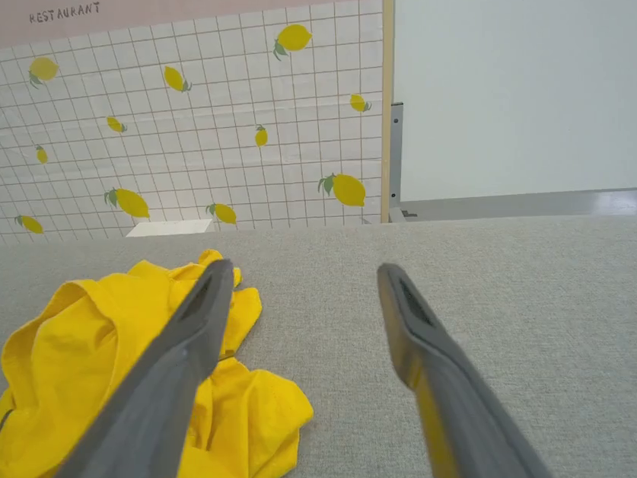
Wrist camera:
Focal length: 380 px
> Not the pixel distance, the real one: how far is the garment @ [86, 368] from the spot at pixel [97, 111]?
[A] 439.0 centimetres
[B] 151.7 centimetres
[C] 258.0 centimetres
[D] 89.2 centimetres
[D]
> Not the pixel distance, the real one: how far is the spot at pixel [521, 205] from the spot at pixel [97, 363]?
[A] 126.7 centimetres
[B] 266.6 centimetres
[A]
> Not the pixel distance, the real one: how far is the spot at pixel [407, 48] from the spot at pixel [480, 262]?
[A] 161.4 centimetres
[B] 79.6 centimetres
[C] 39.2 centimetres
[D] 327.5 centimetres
[B]
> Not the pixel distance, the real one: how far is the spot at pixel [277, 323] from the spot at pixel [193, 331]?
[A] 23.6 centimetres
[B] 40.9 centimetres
[A]
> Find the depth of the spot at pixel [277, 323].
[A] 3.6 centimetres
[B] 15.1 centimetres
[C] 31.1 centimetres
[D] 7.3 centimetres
[C]
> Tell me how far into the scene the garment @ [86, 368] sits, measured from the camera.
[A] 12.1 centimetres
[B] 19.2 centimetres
[B]
